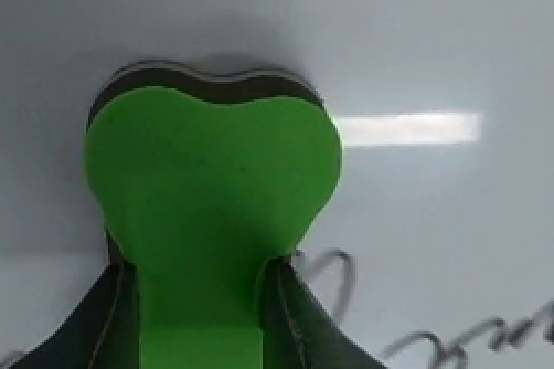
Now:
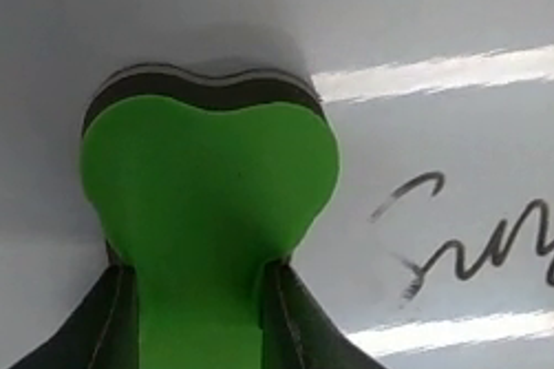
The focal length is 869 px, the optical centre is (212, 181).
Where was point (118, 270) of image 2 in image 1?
on the gripper
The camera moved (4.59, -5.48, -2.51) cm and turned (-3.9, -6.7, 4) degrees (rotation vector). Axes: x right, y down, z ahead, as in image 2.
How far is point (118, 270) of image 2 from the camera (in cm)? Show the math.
Match in image 1: it moves with the camera, so can't triangulate
Depth by eye ≈ 13.9 cm
